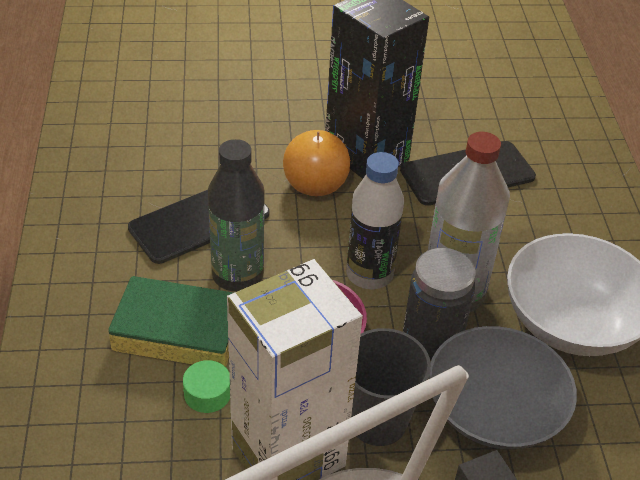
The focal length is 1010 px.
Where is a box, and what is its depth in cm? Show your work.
Position in the image: (375, 77)
Edge pixels: (328, 86), (418, 91)
Apparent size = sqrt((418 - 328)^2 + (91 - 86)^2) = 90 px
Actual size: about 10.1 cm
Distance = focal length * actual size / apparent size = 1010 * 10.1 / 90 = 113.3 cm
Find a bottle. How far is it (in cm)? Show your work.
Position in the image: (375, 224)
Edge pixels: (351, 217), (400, 223)
Apparent size = sqrt((400 - 351)^2 + (223 - 217)^2) = 49 px
Actual size: about 4.8 cm
Distance = focal length * actual size / apparent size = 1010 * 4.8 / 49 = 98.9 cm
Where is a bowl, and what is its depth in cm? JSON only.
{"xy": [507, 387], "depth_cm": 95.6}
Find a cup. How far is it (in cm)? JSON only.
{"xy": [388, 375], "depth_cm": 92.2}
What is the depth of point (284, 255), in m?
1.071
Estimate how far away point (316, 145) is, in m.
1.095
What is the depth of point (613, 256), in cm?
103.6
